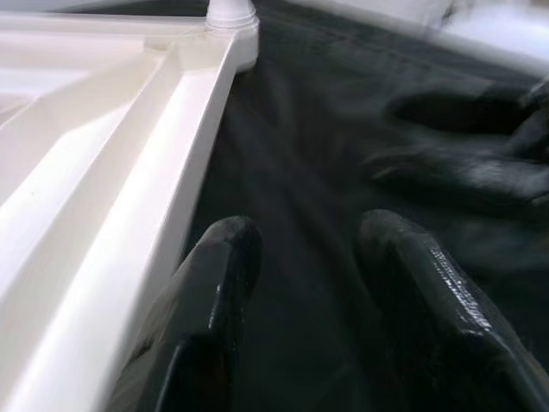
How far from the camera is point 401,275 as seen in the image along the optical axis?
0.069 metres

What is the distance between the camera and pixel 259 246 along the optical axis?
9.4 centimetres

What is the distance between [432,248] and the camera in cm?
7.2

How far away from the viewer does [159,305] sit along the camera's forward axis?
6.5 centimetres

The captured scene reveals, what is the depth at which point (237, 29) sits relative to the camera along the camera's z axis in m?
0.326

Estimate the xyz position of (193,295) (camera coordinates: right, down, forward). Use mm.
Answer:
(-14, 16, 63)

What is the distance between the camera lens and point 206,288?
0.064m

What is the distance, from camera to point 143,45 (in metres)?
0.291

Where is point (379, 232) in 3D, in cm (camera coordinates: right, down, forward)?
(2.5, 0.6, 8.2)

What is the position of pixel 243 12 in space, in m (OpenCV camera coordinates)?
(-0.029, -0.185, 0.333)

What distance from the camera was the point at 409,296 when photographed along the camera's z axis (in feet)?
0.217

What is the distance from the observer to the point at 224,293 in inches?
2.52
